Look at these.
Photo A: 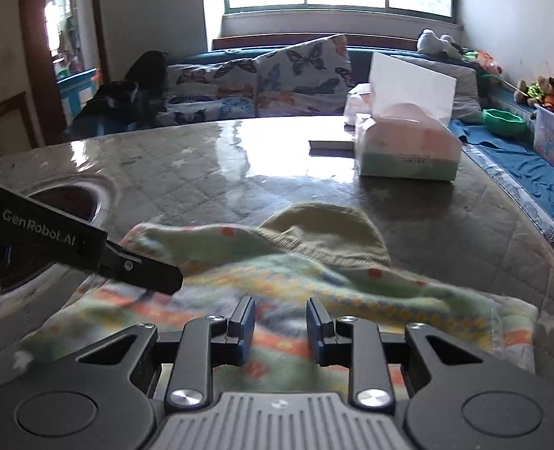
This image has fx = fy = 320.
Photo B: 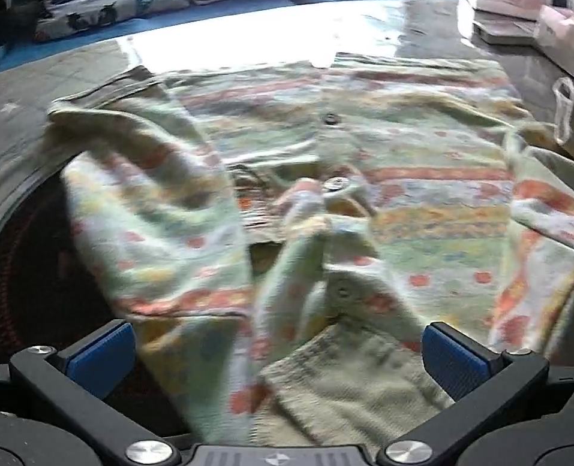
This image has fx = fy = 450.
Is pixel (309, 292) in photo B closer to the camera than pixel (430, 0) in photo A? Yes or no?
Yes
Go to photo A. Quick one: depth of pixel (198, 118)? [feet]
Roughly 5.5 feet
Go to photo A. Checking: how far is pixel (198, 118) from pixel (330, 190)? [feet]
Roughly 5.0 feet
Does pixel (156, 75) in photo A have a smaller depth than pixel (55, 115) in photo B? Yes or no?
No
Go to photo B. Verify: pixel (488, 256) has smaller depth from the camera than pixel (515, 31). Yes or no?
Yes
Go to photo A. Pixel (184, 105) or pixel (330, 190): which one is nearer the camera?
Pixel (330, 190)
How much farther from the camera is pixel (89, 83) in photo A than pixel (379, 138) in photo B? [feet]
9.0 feet
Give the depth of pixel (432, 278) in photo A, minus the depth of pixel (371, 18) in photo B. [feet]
-0.8 feet
